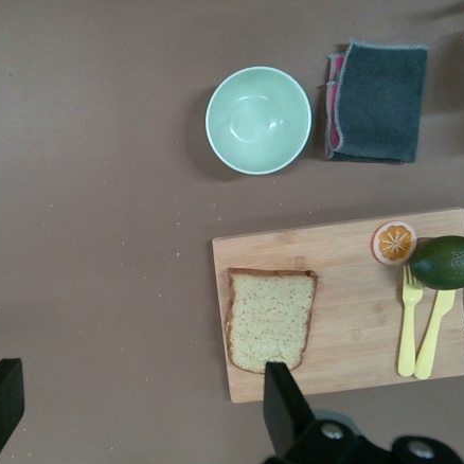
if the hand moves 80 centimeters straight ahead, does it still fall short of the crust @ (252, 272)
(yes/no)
No.
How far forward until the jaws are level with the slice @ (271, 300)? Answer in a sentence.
The slice @ (271, 300) lies ahead of the gripper tips, along the gripper axis, by 35.6 centimeters.
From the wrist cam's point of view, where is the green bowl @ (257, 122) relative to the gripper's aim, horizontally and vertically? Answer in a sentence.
The alignment correction needed for the green bowl @ (257, 122) in the gripper frame is 11.7 centimeters to the right and 14.2 centimeters up.
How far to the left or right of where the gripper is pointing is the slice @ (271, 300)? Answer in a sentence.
Lining my fingers up with the slice @ (271, 300) takes a sideways move of 14.0 centimeters to the right.
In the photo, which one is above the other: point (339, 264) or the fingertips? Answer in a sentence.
Point (339, 264) appears above the fingertips in the photo.
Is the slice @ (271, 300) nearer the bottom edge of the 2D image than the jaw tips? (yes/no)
No.
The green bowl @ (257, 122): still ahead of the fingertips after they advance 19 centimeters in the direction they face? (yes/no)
Yes.
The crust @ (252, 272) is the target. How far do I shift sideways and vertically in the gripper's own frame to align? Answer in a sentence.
The alignment correction needed for the crust @ (252, 272) in the gripper frame is 11.5 centimeters to the right and 4.7 centimeters down.
